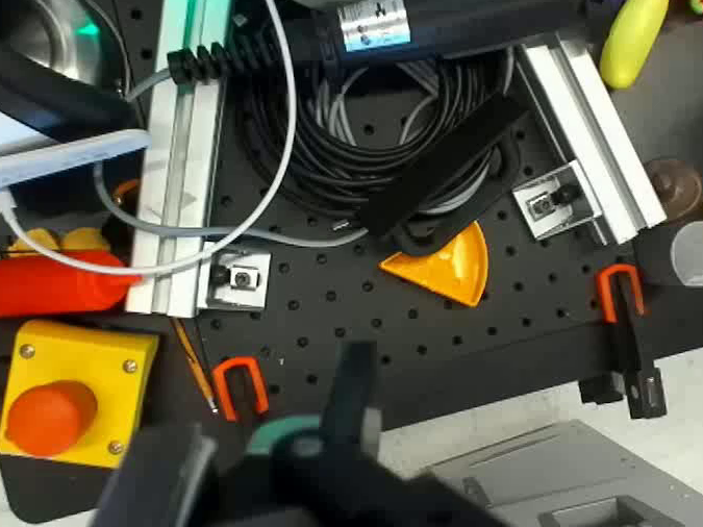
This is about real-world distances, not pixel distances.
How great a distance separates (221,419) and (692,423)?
41.79 inches

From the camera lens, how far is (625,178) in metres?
0.505

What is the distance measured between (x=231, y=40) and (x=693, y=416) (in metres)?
1.157

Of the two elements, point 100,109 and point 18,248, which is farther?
point 18,248

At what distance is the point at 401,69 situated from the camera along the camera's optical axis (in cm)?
52.7

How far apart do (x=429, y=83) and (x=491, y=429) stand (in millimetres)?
890

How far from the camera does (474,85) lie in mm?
516

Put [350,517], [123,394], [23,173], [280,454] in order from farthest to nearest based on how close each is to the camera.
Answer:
1. [123,394]
2. [23,173]
3. [280,454]
4. [350,517]

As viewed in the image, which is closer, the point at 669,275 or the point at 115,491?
the point at 115,491

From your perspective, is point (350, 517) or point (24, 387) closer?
point (350, 517)

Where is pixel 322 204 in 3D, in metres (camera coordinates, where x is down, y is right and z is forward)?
(-0.039, -0.019, 0.522)

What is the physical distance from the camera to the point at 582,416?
1.299m

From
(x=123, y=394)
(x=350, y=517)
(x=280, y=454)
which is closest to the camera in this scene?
(x=350, y=517)

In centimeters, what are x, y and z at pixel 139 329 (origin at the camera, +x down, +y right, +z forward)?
(4.4, -13.9, 52.9)

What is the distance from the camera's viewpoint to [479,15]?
45.5 cm

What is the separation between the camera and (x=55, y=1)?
495mm

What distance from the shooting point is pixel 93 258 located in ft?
1.599

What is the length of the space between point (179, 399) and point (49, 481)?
103 millimetres

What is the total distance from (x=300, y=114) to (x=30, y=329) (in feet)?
0.691

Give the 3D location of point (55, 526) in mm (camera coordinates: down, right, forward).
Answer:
(412, -457, 1254)

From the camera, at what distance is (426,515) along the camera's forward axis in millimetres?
90

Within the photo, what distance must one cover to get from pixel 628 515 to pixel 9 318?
2.126ft

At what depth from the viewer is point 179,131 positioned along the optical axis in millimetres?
492
